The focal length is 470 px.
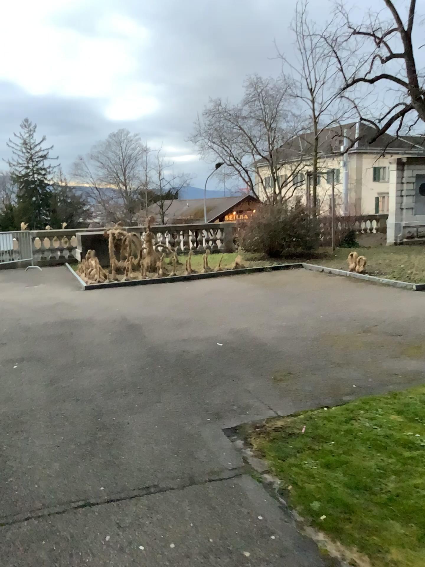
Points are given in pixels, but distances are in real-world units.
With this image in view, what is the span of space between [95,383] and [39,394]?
45 centimetres

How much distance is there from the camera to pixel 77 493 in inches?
97.9

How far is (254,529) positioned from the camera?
2.21m

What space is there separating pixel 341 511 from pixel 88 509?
1243mm

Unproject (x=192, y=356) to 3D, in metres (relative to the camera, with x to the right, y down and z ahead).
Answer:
(-0.19, 0.79, 4.68)

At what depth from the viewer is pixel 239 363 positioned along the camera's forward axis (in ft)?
14.6

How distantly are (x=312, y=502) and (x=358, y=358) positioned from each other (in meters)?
2.28

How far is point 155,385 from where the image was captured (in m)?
3.94

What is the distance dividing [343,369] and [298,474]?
1726 millimetres

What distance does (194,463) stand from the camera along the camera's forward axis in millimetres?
2771

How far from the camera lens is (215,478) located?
2613 mm

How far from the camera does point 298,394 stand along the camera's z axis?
12.2 feet

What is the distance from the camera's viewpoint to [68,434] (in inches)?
123

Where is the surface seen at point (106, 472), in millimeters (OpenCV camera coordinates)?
(-601, 1109, 2688)

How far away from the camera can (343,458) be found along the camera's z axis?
2.73 metres

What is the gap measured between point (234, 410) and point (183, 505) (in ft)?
3.75

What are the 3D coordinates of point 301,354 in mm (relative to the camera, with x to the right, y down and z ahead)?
(880, 758, 4637)
